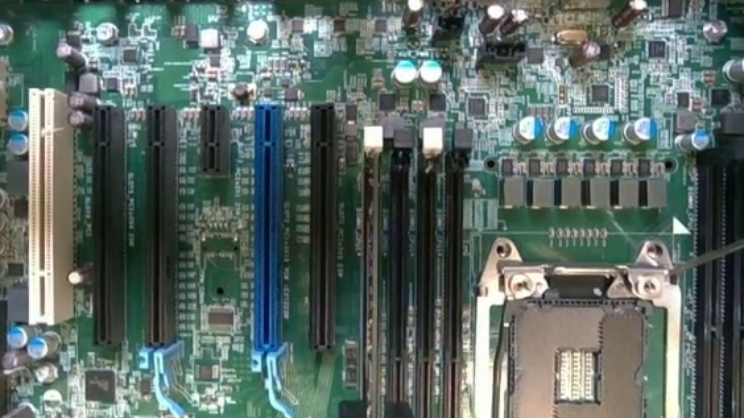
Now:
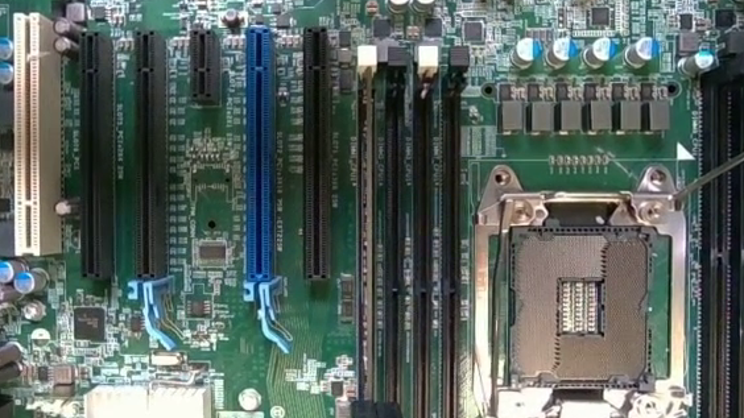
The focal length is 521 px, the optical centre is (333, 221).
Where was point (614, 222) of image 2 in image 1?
[611, 294]
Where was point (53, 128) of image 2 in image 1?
[66, 199]
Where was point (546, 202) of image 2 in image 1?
[546, 275]
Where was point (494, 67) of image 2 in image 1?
[496, 142]
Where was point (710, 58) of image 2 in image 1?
[706, 139]
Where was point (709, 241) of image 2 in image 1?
[703, 316]
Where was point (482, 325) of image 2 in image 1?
[482, 392]
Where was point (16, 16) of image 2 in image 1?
[31, 91]
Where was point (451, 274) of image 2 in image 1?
[453, 344]
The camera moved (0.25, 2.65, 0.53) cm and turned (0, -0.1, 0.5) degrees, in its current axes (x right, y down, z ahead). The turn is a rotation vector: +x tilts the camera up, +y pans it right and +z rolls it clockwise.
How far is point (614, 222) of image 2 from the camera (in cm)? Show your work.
Same point in image 1: (611, 294)
Lens distortion: small
Without the rotation = (611, 294) rotated by (0, 0.1, -0.5) degrees = (613, 292)
Shift in y = 292 - 222 = 70 px
Pixels from centre = 292 - 221 = 71 px
Depth = (focal length * move down - pixels from centre * move ahead) / shift = (521 * 2.65 - 71 * 0.53) / 70 = (1380.65 - 37.63) / 70 = 1343.02 / 70 = 19.2 cm
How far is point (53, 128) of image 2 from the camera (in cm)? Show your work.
Same point in image 1: (66, 199)
Lens distortion: small
Without the rotation = (66, 199) rotated by (0, 0.1, -0.5) degrees = (67, 201)
Shift in y = 201 - 128 = 73 px
Pixels from centre = 201 - 221 = -20 px
Depth = (focal length * move down - pixels from centre * move ahead) / shift = (521 * 2.65 - (-20) * 0.53) / 73 = (1380.65 - (-10.6)) / 73 = 1391.25 / 73 = 19.1 cm
